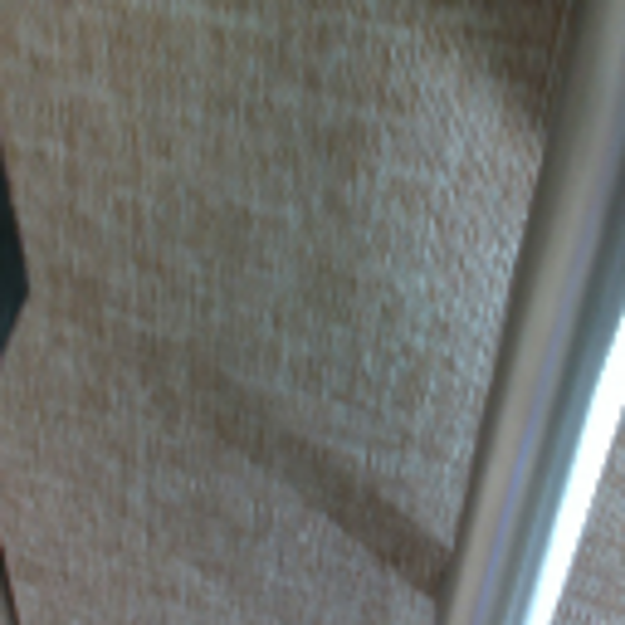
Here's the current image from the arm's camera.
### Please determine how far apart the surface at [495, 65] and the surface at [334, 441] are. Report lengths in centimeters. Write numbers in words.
five centimetres

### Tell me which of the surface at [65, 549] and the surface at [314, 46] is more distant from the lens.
the surface at [65, 549]

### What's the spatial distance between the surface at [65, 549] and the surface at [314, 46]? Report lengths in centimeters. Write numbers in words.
ten centimetres

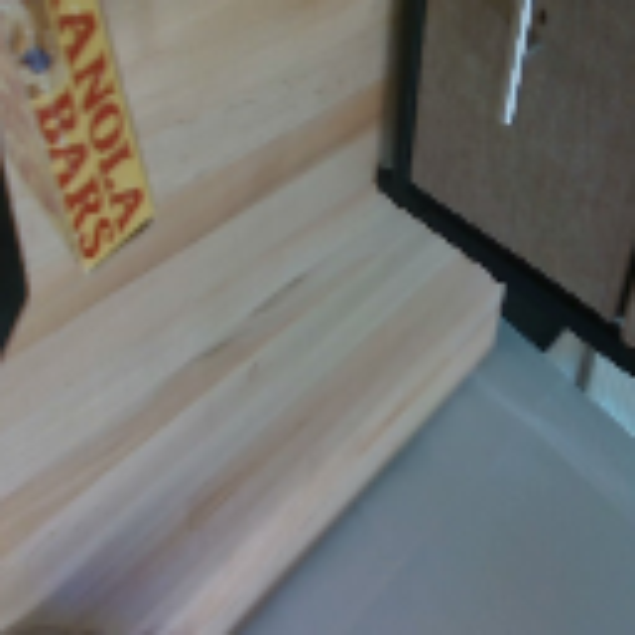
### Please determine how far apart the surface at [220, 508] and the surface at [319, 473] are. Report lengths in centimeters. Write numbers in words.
fourteen centimetres

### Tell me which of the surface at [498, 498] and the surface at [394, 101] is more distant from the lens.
the surface at [498, 498]

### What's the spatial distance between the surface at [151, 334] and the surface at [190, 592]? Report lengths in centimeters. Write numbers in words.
twenty-four centimetres

